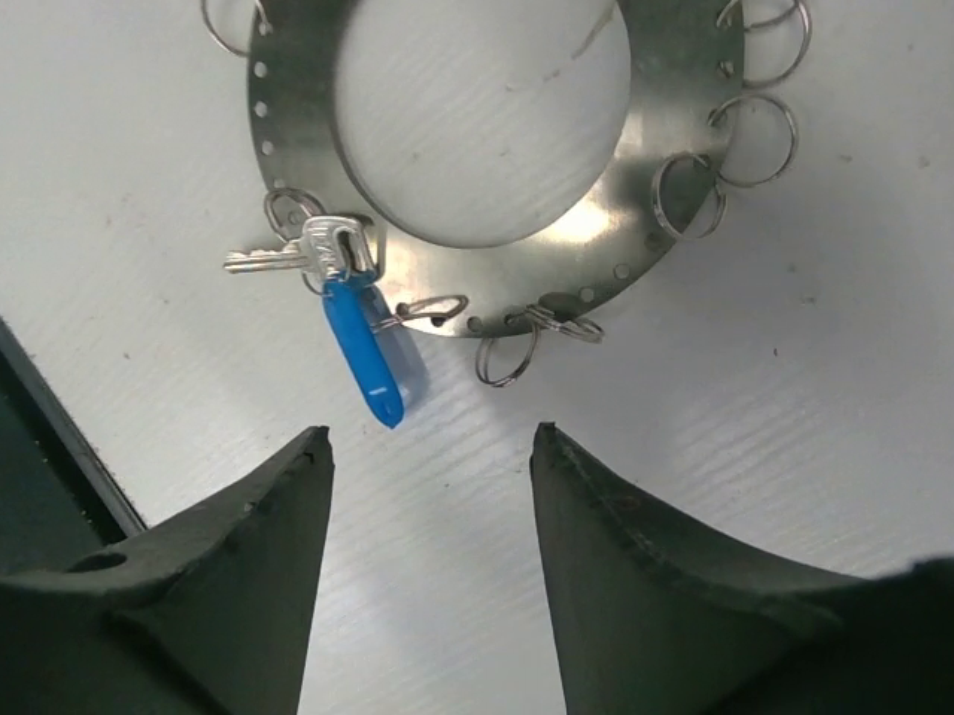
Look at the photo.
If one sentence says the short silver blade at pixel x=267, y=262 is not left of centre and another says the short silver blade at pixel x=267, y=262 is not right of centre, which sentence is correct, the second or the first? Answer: the second
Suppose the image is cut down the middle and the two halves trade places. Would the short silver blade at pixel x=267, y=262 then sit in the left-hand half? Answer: no
